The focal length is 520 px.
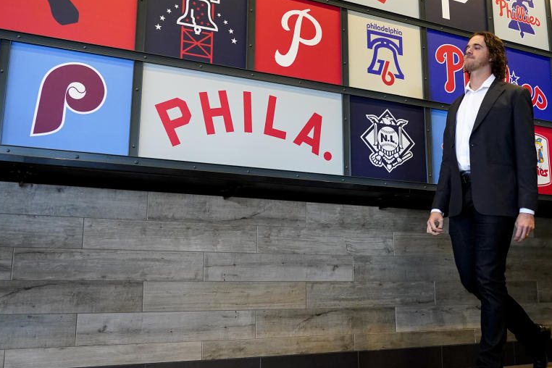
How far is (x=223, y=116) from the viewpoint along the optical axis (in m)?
2.32

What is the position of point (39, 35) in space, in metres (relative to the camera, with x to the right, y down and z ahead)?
(-0.92, -0.58, 2.07)

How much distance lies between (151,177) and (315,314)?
0.99 meters

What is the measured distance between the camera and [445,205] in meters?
2.25

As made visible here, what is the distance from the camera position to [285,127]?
2.43 m

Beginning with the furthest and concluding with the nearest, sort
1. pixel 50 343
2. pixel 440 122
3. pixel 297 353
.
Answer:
1. pixel 440 122
2. pixel 297 353
3. pixel 50 343

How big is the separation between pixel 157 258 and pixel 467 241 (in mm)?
1287

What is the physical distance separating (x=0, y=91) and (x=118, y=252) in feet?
2.48

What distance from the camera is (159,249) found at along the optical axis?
2235mm

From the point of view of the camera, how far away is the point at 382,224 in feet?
8.90

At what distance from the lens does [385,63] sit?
272cm

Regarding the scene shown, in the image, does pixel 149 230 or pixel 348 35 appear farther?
pixel 348 35

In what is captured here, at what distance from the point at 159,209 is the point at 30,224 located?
0.50 m

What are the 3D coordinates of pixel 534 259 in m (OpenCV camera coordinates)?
(1.54, 0.45, 3.07)

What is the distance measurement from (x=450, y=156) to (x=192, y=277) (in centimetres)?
122

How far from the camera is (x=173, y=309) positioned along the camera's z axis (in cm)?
220

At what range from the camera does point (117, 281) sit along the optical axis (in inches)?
84.3

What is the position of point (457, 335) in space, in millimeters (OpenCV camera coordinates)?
(958, 801, 2738)

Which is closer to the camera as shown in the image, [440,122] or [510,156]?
[510,156]

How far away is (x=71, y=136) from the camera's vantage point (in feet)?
6.78

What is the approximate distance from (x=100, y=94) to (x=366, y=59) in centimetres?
132

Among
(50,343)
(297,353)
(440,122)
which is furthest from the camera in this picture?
(440,122)
